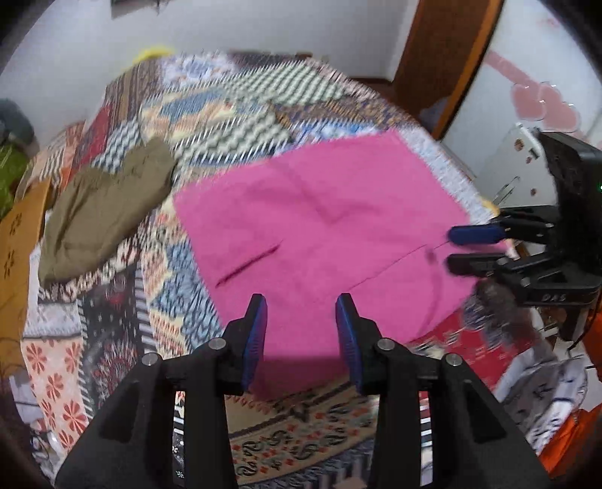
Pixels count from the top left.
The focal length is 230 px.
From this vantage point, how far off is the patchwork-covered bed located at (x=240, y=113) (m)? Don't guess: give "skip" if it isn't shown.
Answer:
I'd estimate 0.329 meters.
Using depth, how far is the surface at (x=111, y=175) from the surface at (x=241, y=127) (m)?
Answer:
Roughly 0.234 meters.
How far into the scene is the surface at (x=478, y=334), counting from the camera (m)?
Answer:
Its depth is about 0.123 meters.
